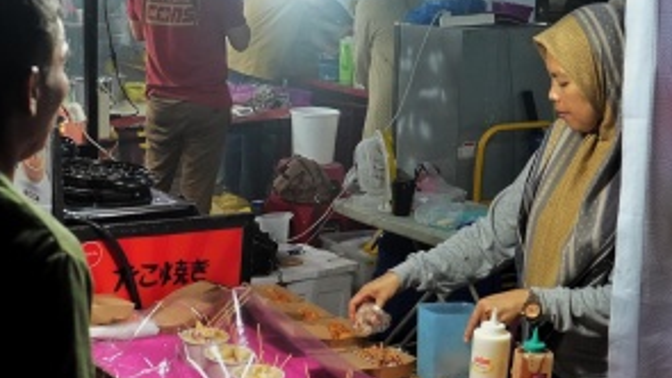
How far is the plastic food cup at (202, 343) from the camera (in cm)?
370.8
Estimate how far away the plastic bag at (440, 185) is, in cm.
636.7
